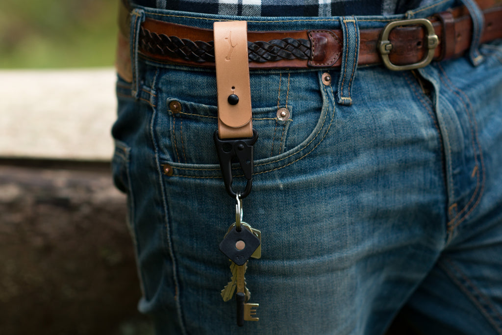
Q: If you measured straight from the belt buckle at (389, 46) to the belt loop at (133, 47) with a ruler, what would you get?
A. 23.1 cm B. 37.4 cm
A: A
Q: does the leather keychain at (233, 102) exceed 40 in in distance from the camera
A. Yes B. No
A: B
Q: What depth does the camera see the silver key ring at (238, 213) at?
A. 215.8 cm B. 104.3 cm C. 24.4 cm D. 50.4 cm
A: D
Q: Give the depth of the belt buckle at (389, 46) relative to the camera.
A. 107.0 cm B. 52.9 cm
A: B
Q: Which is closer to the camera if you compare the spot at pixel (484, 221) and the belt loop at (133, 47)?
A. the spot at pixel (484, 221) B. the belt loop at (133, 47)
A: B
